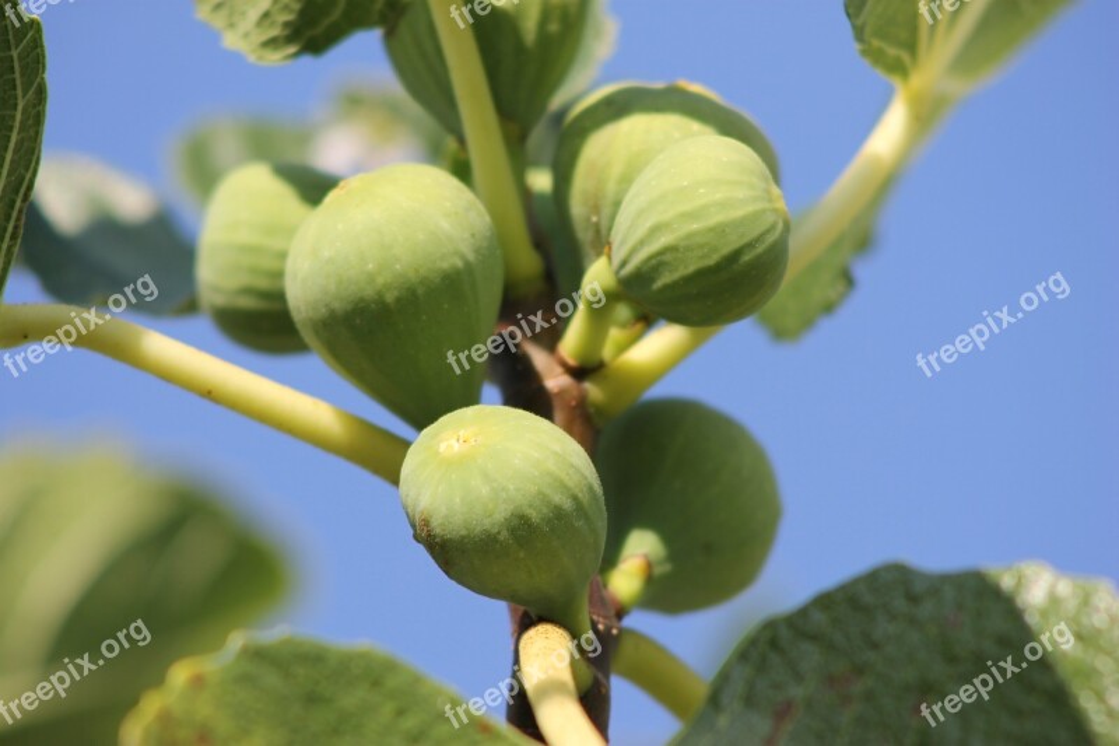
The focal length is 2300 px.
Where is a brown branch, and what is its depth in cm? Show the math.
Position in the image: (574, 414)
Edge pixels: (536, 301), (607, 738)
Apparent size = √((607 − 536)² + (738 − 301)²) = 443 px
Physical size ≈ 7.7 cm
Distance from the camera = focal length × physical size ÷ apparent size = 2300 × 7.7 ÷ 443 = 40.0 cm
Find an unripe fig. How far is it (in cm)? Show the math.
Position in the image: (399, 287)
Edge pixels: (376, 172), (424, 424)
Apparent size = √((424 − 376)² + (424 − 172)²) = 257 px
Physical size ≈ 4.3 cm
Distance from the camera = focal length × physical size ÷ apparent size = 2300 × 4.3 ÷ 257 = 38.5 cm
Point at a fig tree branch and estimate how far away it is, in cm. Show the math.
Position in the image: (802, 254)
Edge pixels: (595, 413), (936, 114)
Apparent size = √((936 − 595)² + (413 − 114)²) = 454 px
Physical size ≈ 8.3 cm
Distance from the camera = focal length × physical size ÷ apparent size = 2300 × 8.3 ÷ 454 = 42.0 cm
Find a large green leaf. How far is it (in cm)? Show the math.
Position in the image: (304, 700)
Edge pixels: (144, 697), (533, 742)
Apparent size = √((533 − 144)² + (742 − 697)²) = 392 px
Physical size ≈ 5.5 cm
Distance from the camera = focal length × physical size ÷ apparent size = 2300 × 5.5 ÷ 392 = 32.3 cm
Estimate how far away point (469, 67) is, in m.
0.416
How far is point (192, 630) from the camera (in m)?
0.515
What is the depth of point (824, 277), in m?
0.506
